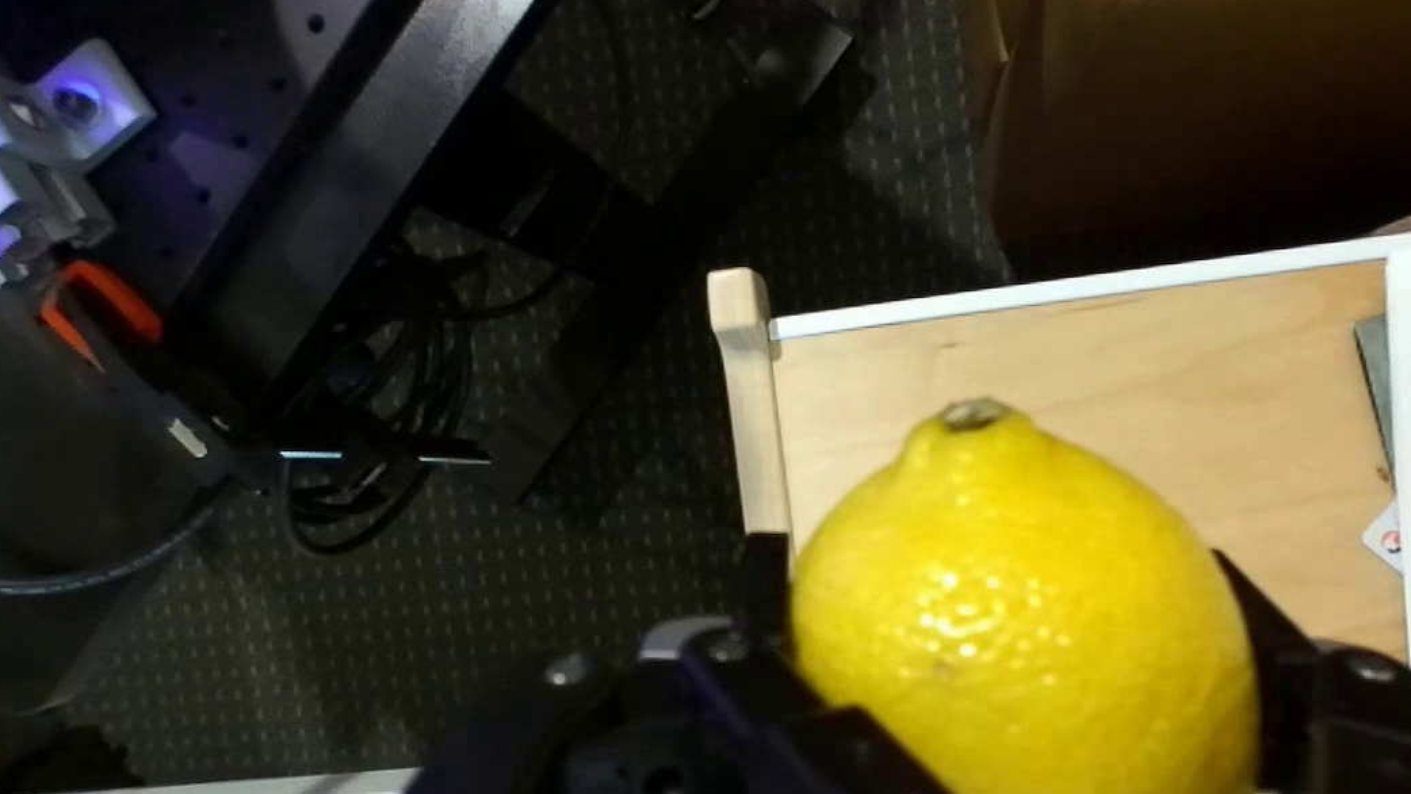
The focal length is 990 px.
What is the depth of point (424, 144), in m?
0.370
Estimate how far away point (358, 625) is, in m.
1.207
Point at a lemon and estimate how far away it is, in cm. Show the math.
Pixel: (1014, 613)
Edges: (849, 493), (1251, 785)
Size in the image = √((1251 − 849)² + (785 − 493)²) = 497 px
Physical size ≈ 6.5 cm
Distance = focal length × physical size ÷ size in the image = 990 × 6.5 ÷ 497 = 12.9 cm
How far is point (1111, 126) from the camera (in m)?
0.593
